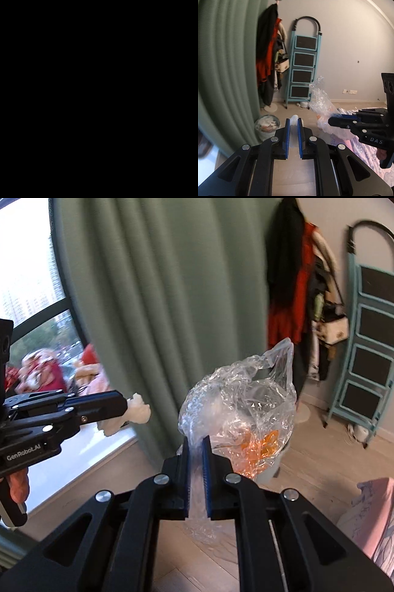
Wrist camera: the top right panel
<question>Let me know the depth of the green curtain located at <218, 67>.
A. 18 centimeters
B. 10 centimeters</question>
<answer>A. 18 centimeters</answer>
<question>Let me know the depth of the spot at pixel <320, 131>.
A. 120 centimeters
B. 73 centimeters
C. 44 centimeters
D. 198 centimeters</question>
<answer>A. 120 centimeters</answer>
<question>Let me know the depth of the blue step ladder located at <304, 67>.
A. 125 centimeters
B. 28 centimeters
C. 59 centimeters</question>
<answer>A. 125 centimeters</answer>
